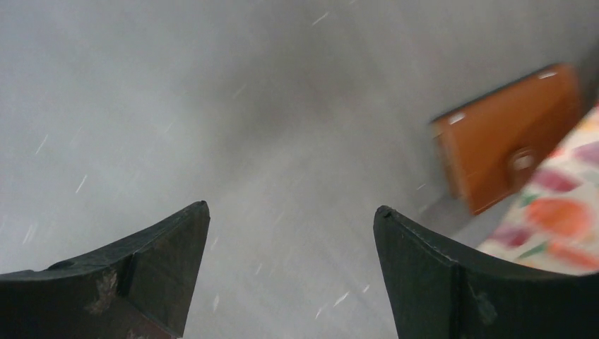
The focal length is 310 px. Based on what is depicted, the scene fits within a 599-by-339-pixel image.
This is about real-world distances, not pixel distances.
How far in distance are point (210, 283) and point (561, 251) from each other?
0.242 metres

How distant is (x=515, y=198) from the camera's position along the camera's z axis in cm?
26.8

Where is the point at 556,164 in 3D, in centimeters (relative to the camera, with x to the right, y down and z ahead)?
(16.6, -0.5, 19.2)

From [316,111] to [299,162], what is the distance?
1.55 inches

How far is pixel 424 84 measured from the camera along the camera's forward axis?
0.221m

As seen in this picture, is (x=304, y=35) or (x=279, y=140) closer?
(x=304, y=35)

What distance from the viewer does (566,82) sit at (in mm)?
222

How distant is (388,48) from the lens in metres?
0.209

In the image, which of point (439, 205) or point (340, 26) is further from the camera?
point (439, 205)

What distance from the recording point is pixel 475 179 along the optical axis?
0.775 feet

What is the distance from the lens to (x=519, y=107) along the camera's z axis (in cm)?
22.3

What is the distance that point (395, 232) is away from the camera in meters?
0.117

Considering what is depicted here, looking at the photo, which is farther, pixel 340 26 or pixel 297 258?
pixel 297 258

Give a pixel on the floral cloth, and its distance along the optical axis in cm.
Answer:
(557, 233), 16.9 cm

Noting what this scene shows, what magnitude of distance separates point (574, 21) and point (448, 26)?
3.79 inches

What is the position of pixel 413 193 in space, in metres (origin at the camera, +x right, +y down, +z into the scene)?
(0.098, 0.016, 0.253)

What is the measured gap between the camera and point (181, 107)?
0.206 meters

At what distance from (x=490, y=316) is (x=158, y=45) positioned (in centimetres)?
21.1
